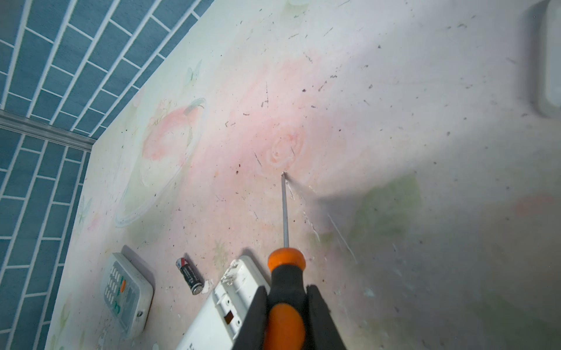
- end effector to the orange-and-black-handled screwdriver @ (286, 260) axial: 0.8 centimetres.
